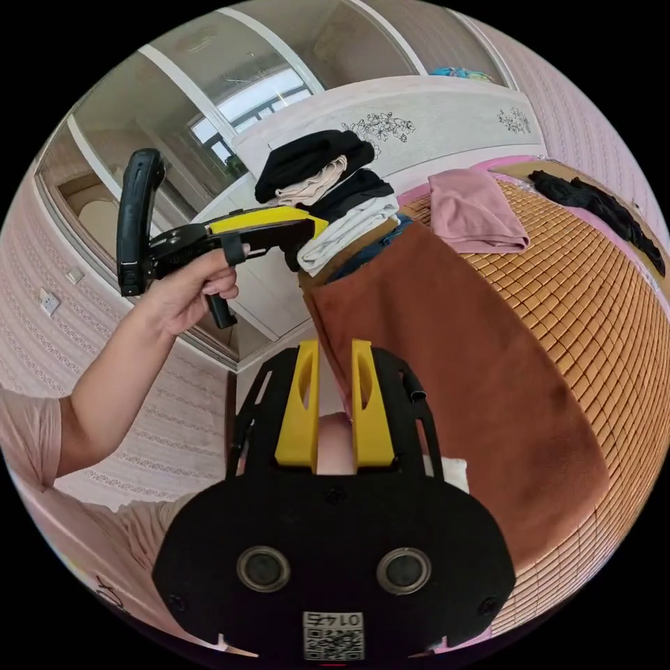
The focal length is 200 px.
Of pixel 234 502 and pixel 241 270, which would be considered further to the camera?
pixel 241 270

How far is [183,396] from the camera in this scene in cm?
94.8

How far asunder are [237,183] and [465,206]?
905mm

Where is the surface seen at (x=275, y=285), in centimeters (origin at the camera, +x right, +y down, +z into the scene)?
(-36.3, -33.1, 108.4)

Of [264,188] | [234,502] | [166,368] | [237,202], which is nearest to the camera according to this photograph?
[234,502]

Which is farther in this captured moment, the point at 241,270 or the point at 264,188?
the point at 241,270

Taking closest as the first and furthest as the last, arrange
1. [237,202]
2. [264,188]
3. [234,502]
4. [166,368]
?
[234,502], [264,188], [237,202], [166,368]

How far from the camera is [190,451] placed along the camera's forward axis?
0.81 metres

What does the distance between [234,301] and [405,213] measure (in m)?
1.01

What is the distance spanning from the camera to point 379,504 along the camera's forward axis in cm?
4.2

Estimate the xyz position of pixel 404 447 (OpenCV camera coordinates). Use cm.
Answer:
(2.4, 3.7, 6.2)

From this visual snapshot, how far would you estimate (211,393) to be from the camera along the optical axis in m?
1.16

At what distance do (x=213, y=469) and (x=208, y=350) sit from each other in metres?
0.84

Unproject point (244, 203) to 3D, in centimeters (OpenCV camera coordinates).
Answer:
(-43.2, -64.6, 71.6)

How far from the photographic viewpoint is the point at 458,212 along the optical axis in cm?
37.6

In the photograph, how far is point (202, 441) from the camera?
905 millimetres

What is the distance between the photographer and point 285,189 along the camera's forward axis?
366 millimetres

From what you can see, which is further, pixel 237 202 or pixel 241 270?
pixel 241 270

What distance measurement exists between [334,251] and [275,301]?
78.1cm

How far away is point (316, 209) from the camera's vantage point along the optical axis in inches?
16.06

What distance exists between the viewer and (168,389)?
0.87 metres

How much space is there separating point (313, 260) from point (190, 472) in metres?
1.18

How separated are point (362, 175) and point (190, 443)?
139.2cm
